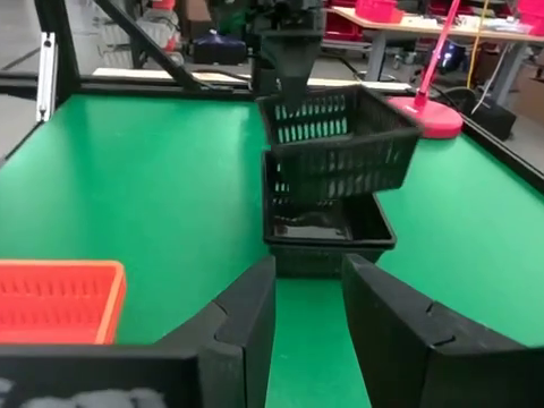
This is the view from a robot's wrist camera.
[INFO] the surface at <211, 169> range from camera: 19 in
[INFO] line length the surface at <59, 163> to the surface at <211, 169>: 7 in
[INFO] depth at the surface at <23, 41>: 128 in
